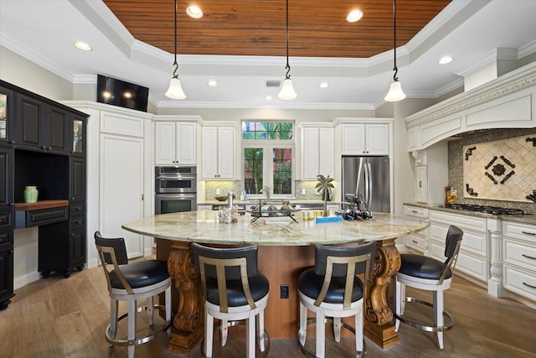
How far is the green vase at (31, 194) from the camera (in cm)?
295.1
